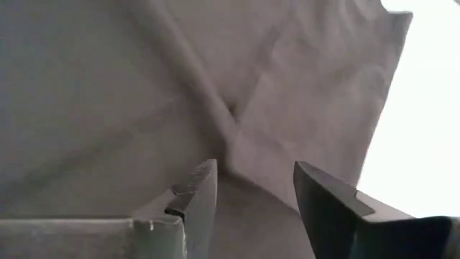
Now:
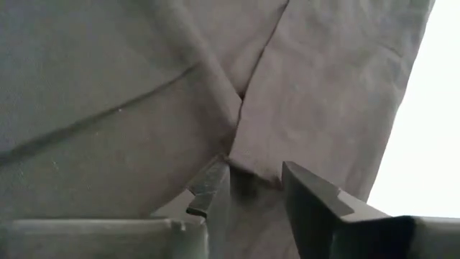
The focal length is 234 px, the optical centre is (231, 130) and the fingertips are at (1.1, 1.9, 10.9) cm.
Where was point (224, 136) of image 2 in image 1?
[221, 149]
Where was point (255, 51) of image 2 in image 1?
[248, 73]
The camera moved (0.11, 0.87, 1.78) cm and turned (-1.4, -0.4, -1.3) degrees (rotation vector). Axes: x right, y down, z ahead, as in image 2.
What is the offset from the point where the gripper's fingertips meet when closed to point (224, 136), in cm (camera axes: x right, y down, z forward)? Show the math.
In image 1: (221, 149)
Lens distortion: small
Without the rotation = (221, 149) rotated by (1.4, 0.4, 1.3) degrees = (222, 143)
Disparity in y = 143 - 136 = 7 px, too small to triangulate
Estimated depth ≈ 13.4 cm
Right of the camera = (x - centre x) * depth / focal length = (224 - 231) * 13.4 / 234 = -0.4 cm
Down from the camera = (y - centre y) * depth / focal length = (136 - 130) * 13.4 / 234 = 0.3 cm
Offset = (right, down, depth) - fingertips = (-0.4, 0.3, 13.4) - (1.1, 1.9, 10.9) = (-1.5, -1.6, 2.5) cm
Between the fingers? no
